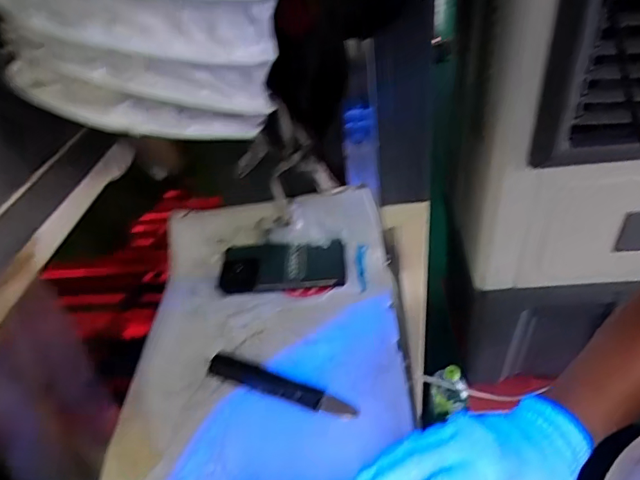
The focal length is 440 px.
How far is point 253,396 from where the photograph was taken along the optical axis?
459mm

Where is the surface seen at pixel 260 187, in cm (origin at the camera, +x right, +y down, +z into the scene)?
(-8.5, -7.5, 63.4)

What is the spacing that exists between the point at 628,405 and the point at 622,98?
1.346 feet

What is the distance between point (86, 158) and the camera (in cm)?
39.8

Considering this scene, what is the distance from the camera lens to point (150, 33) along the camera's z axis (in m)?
0.294

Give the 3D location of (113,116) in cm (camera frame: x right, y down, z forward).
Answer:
(-14.5, -8.6, 31.2)

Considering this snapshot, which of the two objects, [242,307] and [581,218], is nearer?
[242,307]

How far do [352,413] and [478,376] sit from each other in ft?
2.509

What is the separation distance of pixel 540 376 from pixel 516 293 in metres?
0.328

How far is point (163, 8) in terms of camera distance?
274mm

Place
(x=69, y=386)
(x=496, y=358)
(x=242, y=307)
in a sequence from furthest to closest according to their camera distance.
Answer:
1. (x=496, y=358)
2. (x=242, y=307)
3. (x=69, y=386)

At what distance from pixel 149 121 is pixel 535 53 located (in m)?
0.502

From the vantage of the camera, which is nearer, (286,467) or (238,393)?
(286,467)

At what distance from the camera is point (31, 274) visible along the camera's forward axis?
35.3 centimetres

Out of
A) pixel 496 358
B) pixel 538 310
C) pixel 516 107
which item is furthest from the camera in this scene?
pixel 496 358

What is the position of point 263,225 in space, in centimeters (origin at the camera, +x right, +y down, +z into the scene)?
(-7.8, -2.0, 61.5)

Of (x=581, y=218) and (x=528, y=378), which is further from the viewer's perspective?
(x=528, y=378)

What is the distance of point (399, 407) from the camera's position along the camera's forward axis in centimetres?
44.6

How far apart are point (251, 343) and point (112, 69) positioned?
1.061 ft

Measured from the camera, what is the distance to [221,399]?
0.462m

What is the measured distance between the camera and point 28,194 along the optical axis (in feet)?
1.230

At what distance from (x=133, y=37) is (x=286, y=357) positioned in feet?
1.114

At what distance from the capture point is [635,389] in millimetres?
403
